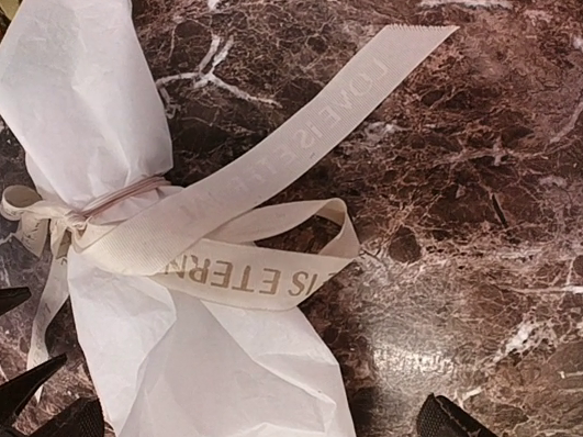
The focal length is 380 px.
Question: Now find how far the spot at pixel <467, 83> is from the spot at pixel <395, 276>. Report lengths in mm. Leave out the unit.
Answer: 98

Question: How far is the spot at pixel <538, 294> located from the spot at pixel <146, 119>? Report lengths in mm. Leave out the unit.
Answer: 211

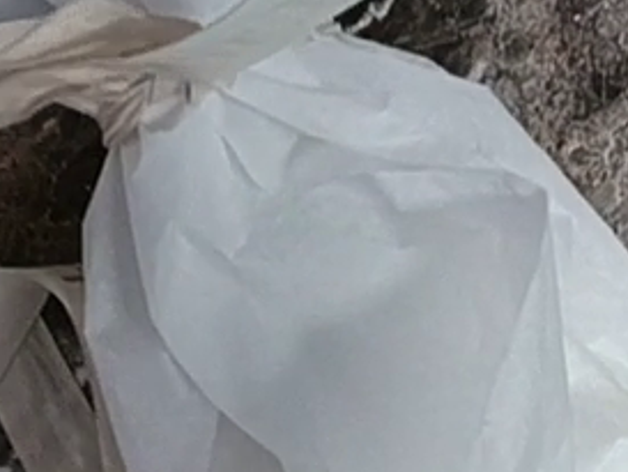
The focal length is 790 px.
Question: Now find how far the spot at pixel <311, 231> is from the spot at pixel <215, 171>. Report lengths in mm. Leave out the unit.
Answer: 22

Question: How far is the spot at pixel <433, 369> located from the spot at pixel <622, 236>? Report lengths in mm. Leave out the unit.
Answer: 105

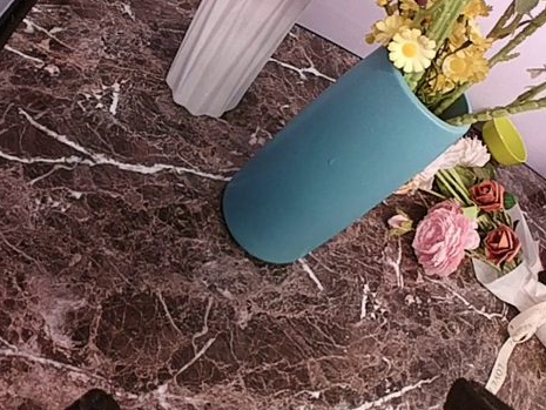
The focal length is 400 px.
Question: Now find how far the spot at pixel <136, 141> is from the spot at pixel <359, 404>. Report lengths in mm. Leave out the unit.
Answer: 324

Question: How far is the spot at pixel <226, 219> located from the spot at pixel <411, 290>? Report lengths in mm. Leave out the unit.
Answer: 238

